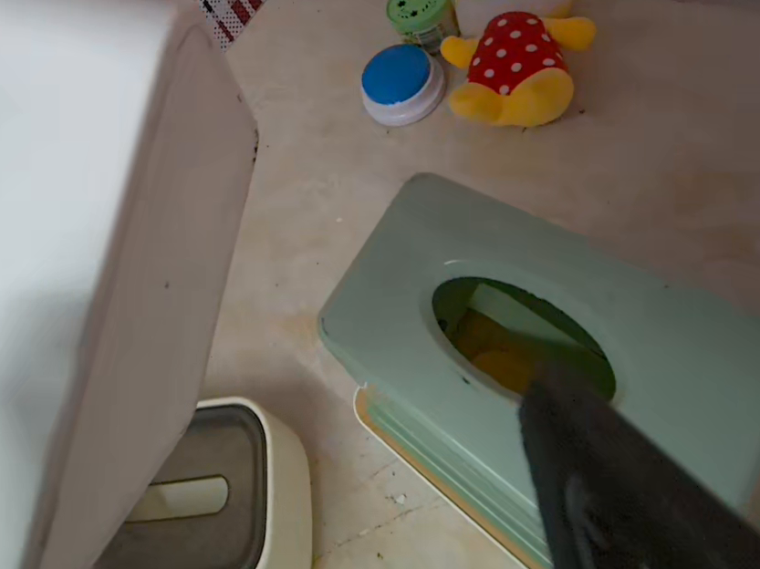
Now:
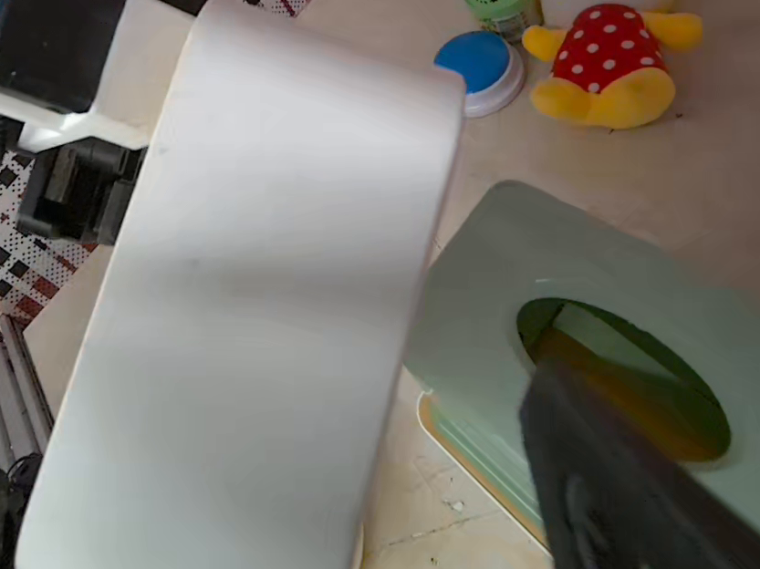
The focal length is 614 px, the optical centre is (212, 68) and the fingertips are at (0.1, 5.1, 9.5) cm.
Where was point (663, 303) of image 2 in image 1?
[556, 271]
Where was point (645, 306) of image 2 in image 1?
[545, 278]
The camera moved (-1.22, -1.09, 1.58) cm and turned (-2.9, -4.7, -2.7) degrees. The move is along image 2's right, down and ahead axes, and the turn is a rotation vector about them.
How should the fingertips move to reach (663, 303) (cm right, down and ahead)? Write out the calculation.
Same point in image 1: (556, 271)
Lens distortion: small
Without the rotation = (556, 271) rotated by (2.9, 4.7, 2.7) degrees = (609, 264)
Disparity in x = 609 - 663 = -54 px
Pixels from centre = 609 - 212 = 397 px
Depth = (focal length · move right - pixels from centre · move ahead) / disparity = (614 · (-1.22) - 397 · 1.58) / (-54) = (-749.08 - 627.26) / (-54) = -1376.34 / (-54) = 25.5 cm
Right of the camera ≈ 18.8 cm
Down from the camera ≈ 9.2 cm
From the fingertips = (right, down, depth) - fingertips = (18.8, 9.2, 25.5) - (0.1, 5.1, 9.5) = (18.7, 4.1, 16.0) cm
If I closed now, would that point be between the fingertips? no
